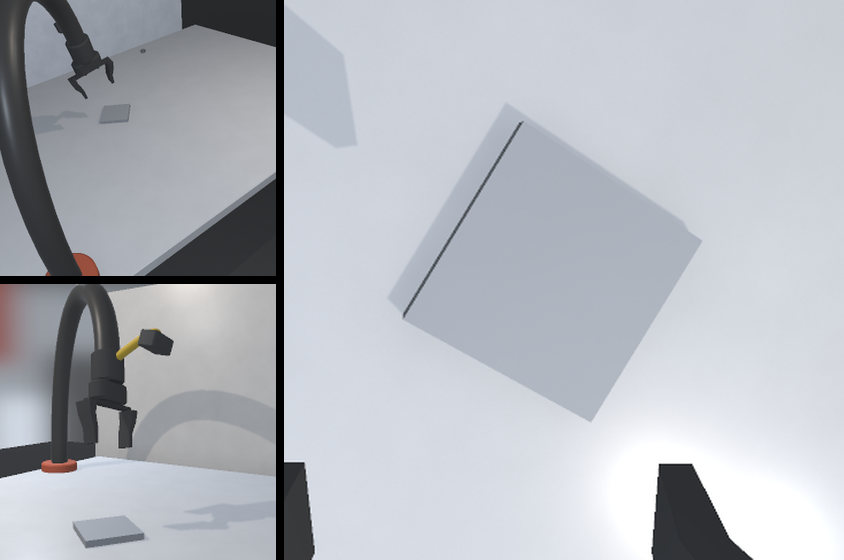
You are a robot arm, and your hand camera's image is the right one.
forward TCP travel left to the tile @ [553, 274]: 12 centimeters.
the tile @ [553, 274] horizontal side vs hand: Right.
